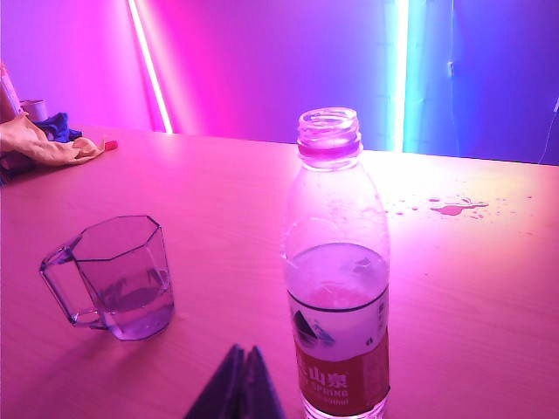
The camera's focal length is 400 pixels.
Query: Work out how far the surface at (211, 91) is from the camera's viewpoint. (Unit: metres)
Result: 2.275 metres
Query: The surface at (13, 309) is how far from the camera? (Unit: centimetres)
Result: 45.3 centimetres
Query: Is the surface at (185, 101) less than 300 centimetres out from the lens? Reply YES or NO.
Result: YES
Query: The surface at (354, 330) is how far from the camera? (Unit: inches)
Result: 8.7 inches
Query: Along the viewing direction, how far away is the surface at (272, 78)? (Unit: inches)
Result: 80.5 inches
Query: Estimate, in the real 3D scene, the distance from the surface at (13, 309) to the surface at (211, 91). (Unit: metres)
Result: 1.986 metres
